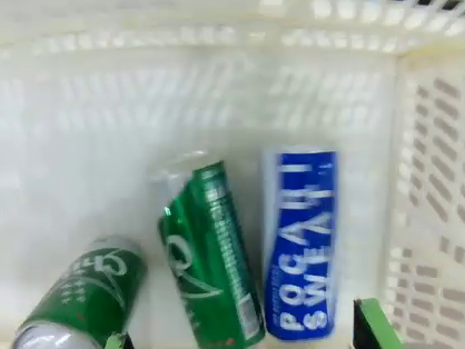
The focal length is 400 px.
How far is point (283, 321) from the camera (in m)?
0.235
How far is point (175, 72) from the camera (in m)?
0.253
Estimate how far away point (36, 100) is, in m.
0.254
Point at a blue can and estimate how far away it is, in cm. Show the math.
Pixel: (302, 245)
Edge pixels: (265, 244), (334, 245)
Apparent size = sqrt((334 - 265)**2 + (245 - 244)**2) = 69 px
Actual size ~ 4.0 cm
Depth = focal length * actual size / apparent size = 400 * 4.0 / 69 = 23.2 cm
